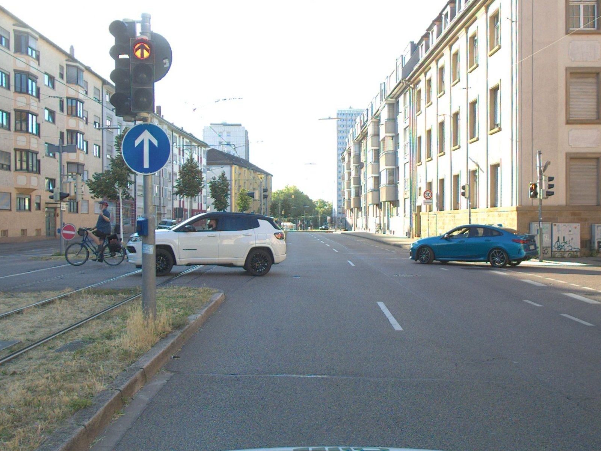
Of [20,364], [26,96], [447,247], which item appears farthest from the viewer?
[26,96]

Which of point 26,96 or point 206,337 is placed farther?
point 26,96

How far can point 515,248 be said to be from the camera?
20.1 metres

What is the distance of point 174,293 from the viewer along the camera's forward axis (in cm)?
1172

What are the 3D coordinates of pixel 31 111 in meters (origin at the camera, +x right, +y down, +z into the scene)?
(-20.18, -8.12, 45.76)

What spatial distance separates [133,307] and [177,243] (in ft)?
19.9

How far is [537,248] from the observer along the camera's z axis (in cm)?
2002

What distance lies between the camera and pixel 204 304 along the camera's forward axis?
9910mm

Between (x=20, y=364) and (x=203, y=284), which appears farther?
(x=203, y=284)

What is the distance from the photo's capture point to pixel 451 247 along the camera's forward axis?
21.4 m

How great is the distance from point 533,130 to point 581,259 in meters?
5.41

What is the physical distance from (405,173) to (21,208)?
29971mm

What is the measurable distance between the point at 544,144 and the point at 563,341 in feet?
62.0

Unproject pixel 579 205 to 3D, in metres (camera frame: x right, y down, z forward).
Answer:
(11.59, -0.80, 25.01)

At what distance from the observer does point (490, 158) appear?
28572mm

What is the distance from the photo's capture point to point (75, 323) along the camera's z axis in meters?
8.91

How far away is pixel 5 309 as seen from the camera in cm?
1064

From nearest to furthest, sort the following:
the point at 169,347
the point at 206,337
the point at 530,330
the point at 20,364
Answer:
the point at 20,364, the point at 169,347, the point at 206,337, the point at 530,330

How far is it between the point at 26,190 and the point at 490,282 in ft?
130

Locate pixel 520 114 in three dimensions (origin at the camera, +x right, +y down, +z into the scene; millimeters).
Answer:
(9194, -4431, 25140)

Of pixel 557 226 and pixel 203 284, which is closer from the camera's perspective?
pixel 203 284

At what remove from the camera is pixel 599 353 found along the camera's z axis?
7.21m

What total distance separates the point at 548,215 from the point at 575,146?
2986 millimetres
